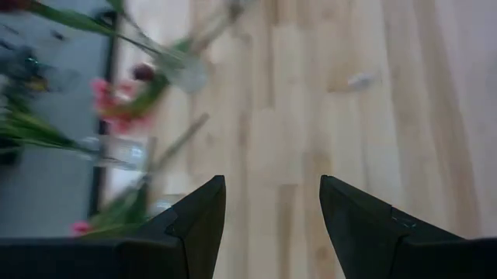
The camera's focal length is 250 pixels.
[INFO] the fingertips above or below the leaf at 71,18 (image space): below
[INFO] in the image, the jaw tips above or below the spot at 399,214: above
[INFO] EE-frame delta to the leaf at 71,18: 21.6 cm left; 9.1 cm up; 21.8 cm forward
